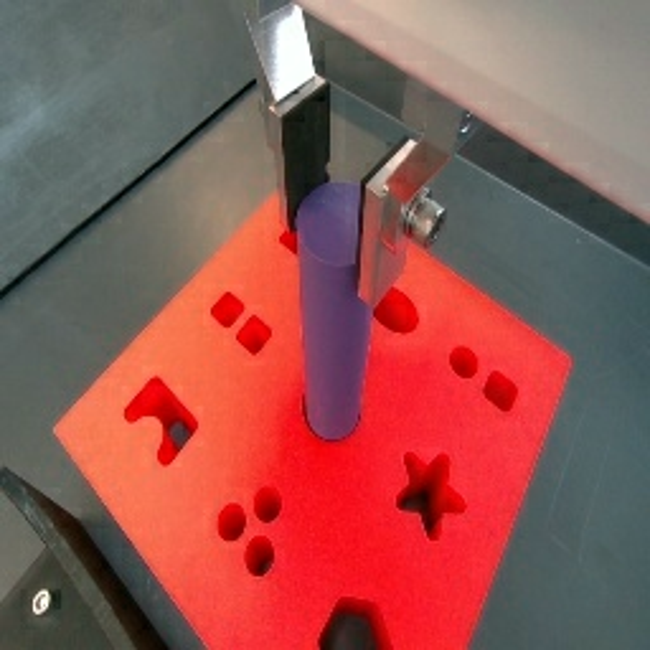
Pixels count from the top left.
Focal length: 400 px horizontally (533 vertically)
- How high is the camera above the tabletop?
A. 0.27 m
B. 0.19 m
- A.
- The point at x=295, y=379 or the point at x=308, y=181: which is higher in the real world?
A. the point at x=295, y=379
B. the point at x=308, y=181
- B.
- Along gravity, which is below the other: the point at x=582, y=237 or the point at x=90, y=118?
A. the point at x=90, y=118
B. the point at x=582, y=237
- B.
